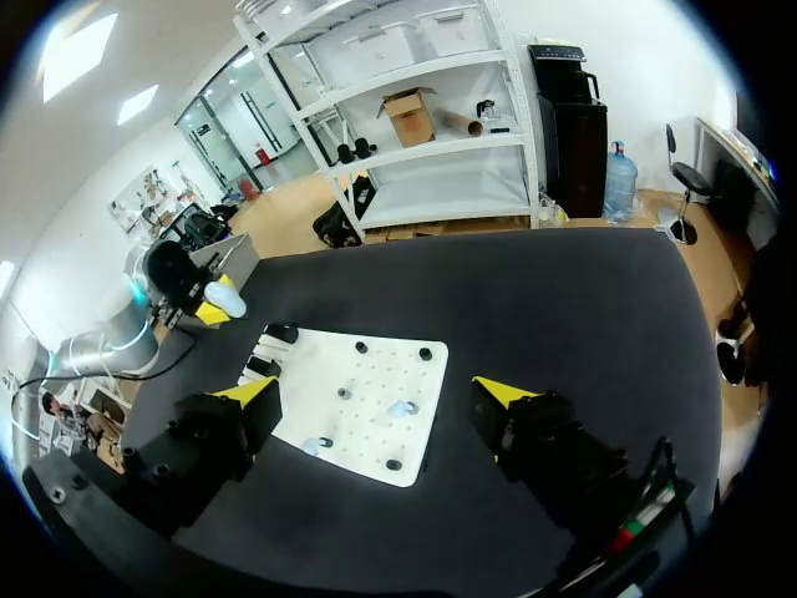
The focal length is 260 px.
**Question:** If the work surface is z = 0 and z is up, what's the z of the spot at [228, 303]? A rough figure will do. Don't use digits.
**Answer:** Thirteen centimetres.

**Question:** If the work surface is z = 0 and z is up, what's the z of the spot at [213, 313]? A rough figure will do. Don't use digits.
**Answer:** Thirteen centimetres.

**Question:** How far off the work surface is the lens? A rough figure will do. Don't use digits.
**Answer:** Twenty-six centimetres.

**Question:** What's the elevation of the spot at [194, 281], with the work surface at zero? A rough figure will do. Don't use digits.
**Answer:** Fifteen centimetres.

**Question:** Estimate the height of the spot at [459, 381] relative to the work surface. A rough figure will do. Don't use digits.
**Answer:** Zero centimetres.

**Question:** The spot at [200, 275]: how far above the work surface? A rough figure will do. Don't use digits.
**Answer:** Fifteen centimetres.

